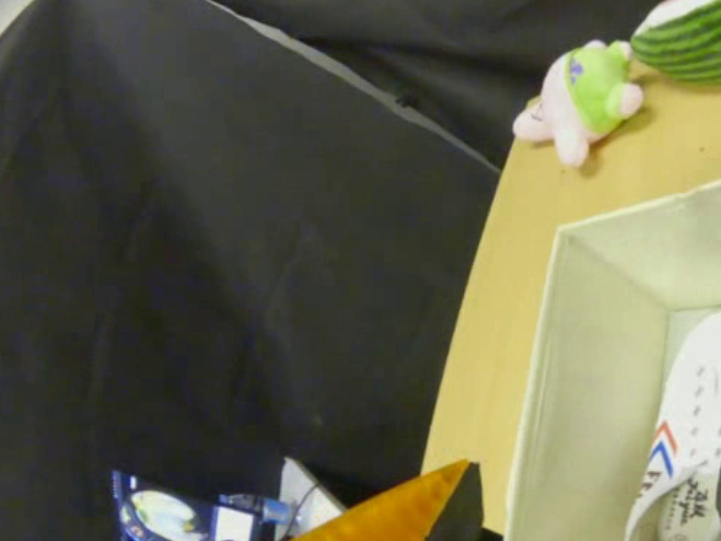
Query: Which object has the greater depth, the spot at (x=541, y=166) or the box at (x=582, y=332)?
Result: the spot at (x=541, y=166)
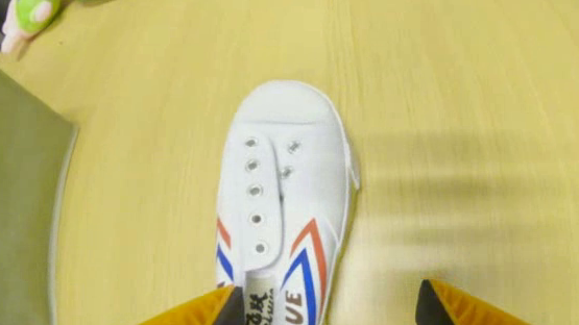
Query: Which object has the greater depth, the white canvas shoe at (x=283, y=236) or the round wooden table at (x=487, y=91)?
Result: the round wooden table
